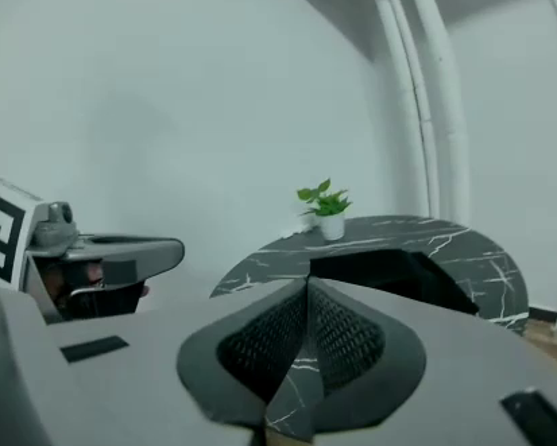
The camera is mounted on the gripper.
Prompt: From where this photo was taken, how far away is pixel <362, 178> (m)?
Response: 1.010 m

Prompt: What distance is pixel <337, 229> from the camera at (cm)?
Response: 70.2 cm

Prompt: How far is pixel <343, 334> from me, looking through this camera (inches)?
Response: 3.4 in

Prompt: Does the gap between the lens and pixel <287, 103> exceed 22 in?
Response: yep

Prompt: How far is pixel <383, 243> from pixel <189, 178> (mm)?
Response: 674 mm

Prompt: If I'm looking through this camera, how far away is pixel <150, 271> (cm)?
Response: 15.5 cm

